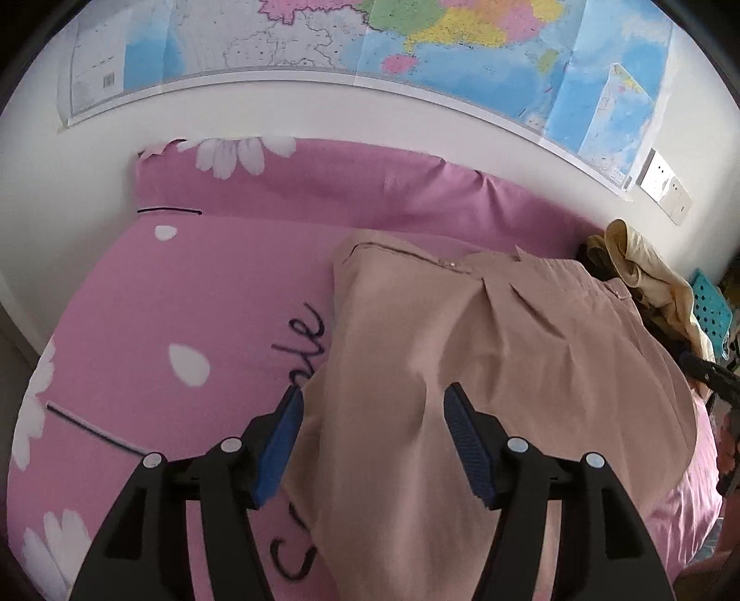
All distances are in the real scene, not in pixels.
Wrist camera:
- Distance (the point at (388, 228), the point at (209, 137)): 0.258 meters
- the point at (414, 411) compared to the point at (209, 137), nearer: the point at (414, 411)
- farther from viewpoint the point at (198, 476) vs the point at (497, 368): the point at (497, 368)
- distance the point at (497, 368) to the point at (198, 476): 0.148 meters
- proximity winner the point at (551, 307) vs the point at (388, 228): the point at (551, 307)
- lens-to-point at (501, 144) distance: 0.280 meters
- distance from the point at (551, 307) to the point at (501, 144): 0.228 meters
